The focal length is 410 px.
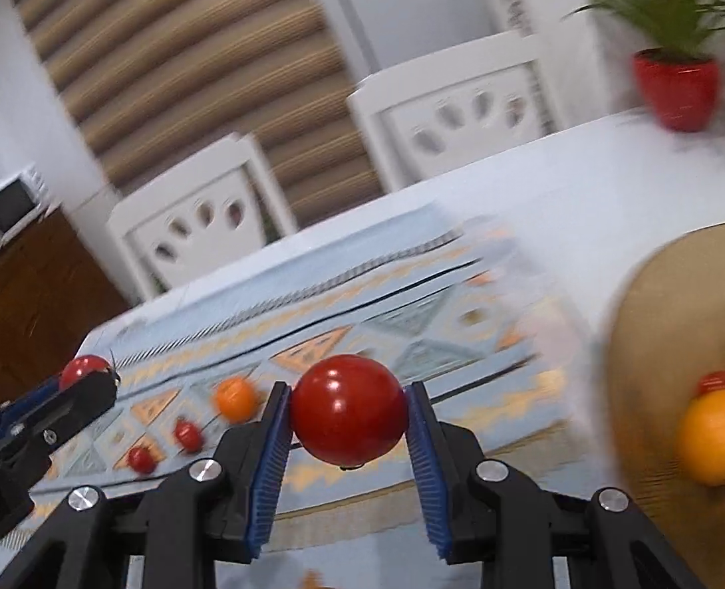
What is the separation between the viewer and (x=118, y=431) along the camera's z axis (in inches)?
15.53

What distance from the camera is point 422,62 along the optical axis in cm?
60.5

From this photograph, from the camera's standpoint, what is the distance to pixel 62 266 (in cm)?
146.9

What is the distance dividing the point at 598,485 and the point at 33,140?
92.00 inches

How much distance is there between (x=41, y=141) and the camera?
1463mm

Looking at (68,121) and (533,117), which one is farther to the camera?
(68,121)

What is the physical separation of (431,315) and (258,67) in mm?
1615

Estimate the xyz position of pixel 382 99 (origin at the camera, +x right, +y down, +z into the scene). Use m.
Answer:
(0.035, -0.325, 0.630)

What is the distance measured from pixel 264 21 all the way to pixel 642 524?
6.120ft

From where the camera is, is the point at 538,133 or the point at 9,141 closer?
the point at 538,133

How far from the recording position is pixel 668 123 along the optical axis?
45.0 cm

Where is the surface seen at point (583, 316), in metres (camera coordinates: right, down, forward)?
(0.179, 0.018, 0.299)

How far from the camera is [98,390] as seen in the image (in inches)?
5.37

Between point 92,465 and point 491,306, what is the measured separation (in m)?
0.456

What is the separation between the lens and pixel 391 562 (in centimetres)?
20.6

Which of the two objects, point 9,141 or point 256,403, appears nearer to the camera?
point 256,403

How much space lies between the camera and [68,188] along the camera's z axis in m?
1.628

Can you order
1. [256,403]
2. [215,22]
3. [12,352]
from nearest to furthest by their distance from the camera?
[256,403]
[12,352]
[215,22]

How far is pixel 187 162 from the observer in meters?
0.703

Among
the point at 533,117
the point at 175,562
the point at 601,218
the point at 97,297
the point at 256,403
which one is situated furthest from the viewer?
the point at 97,297

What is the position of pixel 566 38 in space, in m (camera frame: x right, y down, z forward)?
(0.376, -0.463, 0.572)

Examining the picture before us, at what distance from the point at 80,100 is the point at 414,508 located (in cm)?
209.0

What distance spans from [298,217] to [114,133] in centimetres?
100.6
